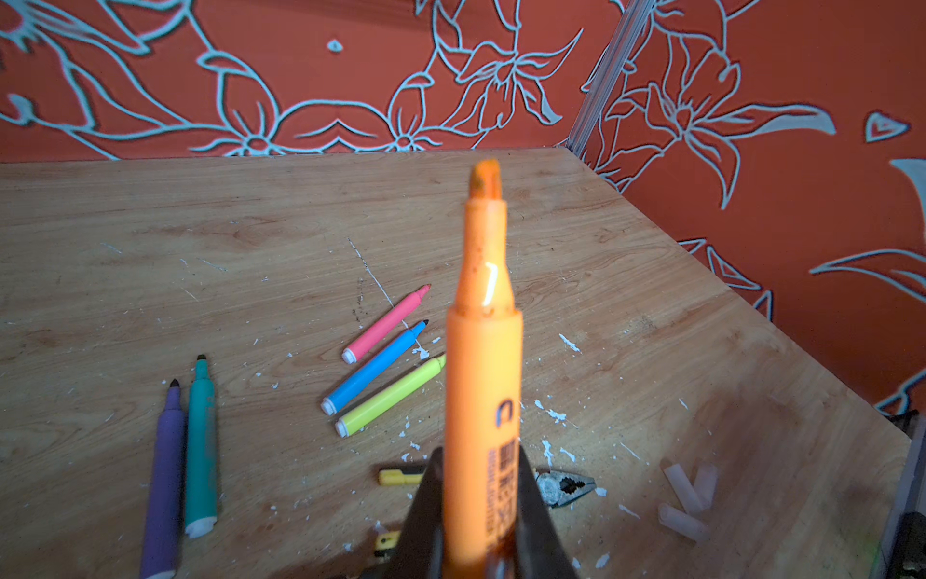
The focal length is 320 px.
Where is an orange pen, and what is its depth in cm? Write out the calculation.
Location: (468, 493)
Edge pixels: (446, 369), (520, 370)
Size in the image = sqrt((520 - 446)**2 + (370 - 369)**2) = 74 px
Physical size ~ 1.4 cm
Distance = focal length * physical size / size in the image = 320 * 1.4 / 74 = 6.1 cm
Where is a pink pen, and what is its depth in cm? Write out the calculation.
Location: (390, 320)
Edge pixels: (344, 360), (430, 287)
Size in the image = sqrt((430 - 344)**2 + (360 - 287)**2) = 113 px
Physical size ~ 11.8 cm
Distance = focal length * physical size / size in the image = 320 * 11.8 / 113 = 33.4 cm
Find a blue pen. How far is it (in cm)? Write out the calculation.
Location: (345, 392)
Edge pixels: (324, 411), (428, 322)
Size in the image = sqrt((428 - 324)**2 + (411 - 322)**2) = 137 px
Physical size ~ 12.1 cm
Distance = focal length * physical size / size in the image = 320 * 12.1 / 137 = 28.3 cm
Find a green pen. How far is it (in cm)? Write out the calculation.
Location: (200, 497)
Edge pixels: (201, 354), (201, 536)
Size in the image = 536 - 354 = 182 px
Physical size ~ 12.2 cm
Distance = focal length * physical size / size in the image = 320 * 12.2 / 182 = 21.5 cm
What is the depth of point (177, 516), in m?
0.200
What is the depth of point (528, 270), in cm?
45.4
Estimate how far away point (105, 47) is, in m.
0.353
